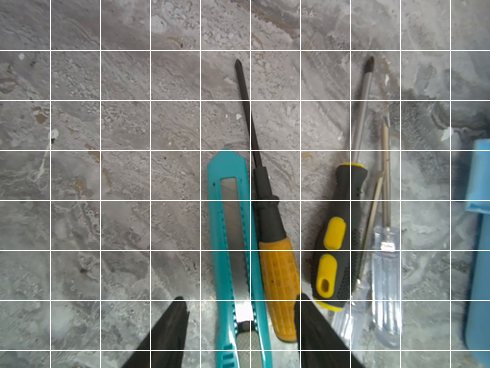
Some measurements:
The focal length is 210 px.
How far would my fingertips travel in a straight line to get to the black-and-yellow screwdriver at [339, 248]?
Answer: 67 millimeters.
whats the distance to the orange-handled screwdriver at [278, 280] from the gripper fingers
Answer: 33 millimeters.
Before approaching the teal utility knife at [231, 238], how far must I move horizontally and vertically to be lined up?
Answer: 4 millimeters to the left, 7 millimeters up.
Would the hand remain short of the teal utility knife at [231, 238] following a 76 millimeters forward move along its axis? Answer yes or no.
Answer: No.
